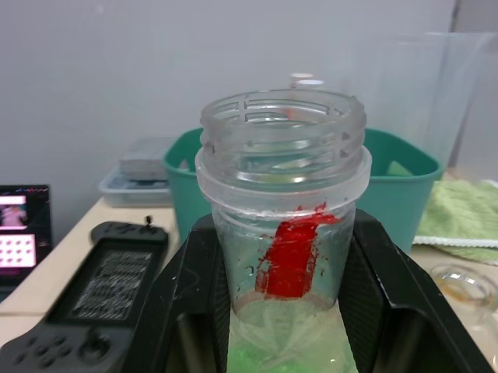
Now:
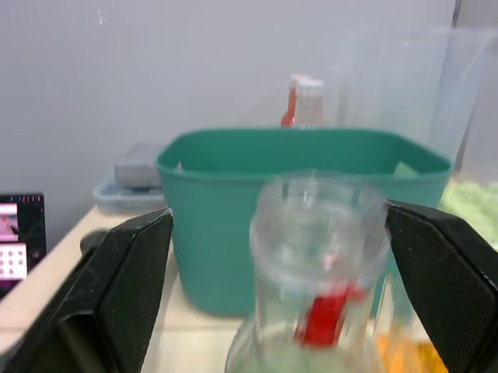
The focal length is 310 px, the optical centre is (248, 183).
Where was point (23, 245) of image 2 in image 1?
[31, 235]
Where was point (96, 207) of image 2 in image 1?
[102, 199]
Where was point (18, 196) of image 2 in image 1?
[24, 188]
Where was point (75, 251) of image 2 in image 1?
[86, 242]
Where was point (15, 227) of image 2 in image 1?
[24, 218]
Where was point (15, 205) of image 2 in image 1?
[23, 197]
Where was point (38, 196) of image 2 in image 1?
[43, 187]
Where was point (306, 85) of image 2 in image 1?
[306, 84]
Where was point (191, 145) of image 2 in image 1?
[195, 143]
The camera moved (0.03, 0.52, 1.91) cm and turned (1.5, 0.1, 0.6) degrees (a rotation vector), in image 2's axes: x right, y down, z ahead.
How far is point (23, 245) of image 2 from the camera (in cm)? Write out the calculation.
Match in image 1: (31, 235)
Lens distortion: small
With the camera's turn undone = (31, 235) rotated by (-1.5, -0.1, -0.6) degrees = (30, 246)
Parallax in x = 30 - 23 = 7 px, too small to triangulate
Estimated depth ≈ 66.1 cm
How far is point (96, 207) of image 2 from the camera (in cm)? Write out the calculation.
Match in image 1: (102, 199)
Lens distortion: small
With the camera's turn undone = (102, 199) rotated by (-1.5, -0.1, -0.6) degrees = (101, 209)
Parallax in x = 101 - 96 = 5 px, too small to triangulate
Estimated depth ≈ 53.0 cm
